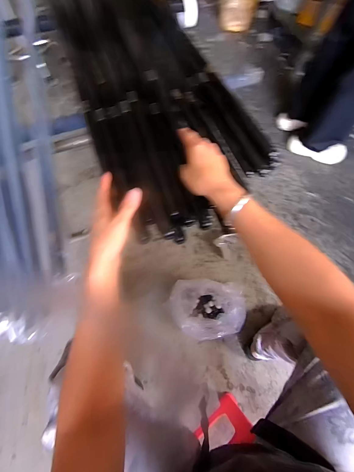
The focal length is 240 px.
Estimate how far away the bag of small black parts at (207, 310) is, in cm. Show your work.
Endpoints: (170, 309), (246, 309)
Actual size: about 26.6 cm
Size in the image = 246 - 170 = 76 px
Distance = focal length * actual size / size in the image = 240 * 26.6 / 76 = 84.0 cm
